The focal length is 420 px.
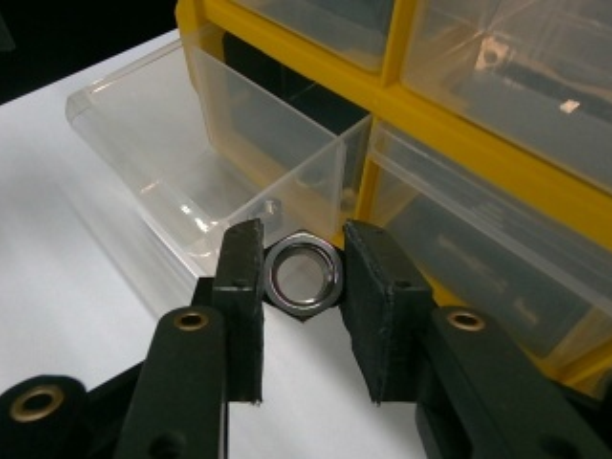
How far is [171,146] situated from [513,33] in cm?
19.4

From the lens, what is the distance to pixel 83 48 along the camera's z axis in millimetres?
1000

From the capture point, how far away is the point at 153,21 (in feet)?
3.85

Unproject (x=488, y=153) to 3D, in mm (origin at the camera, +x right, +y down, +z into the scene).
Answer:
(63, -26, 149)

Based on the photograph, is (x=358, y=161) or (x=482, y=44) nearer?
(x=482, y=44)

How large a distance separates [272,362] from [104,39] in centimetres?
112.8

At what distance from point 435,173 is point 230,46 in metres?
0.15

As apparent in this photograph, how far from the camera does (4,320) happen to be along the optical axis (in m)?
0.23

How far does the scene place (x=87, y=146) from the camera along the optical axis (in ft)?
1.04

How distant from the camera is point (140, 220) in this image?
275 millimetres

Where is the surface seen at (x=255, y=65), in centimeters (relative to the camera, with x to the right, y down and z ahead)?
(-3.3, -10.5, 26.5)

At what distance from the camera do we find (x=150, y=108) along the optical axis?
0.743 feet

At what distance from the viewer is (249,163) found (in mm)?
266

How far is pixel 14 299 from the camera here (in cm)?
23.6

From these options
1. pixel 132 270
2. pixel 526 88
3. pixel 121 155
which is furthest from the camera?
pixel 132 270

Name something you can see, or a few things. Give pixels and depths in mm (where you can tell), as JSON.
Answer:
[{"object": "hex nut", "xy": [301, 276]}, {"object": "white worktop", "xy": [6, 287], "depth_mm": 240}]

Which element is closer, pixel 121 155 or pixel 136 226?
pixel 121 155

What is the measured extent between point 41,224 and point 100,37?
0.97 meters
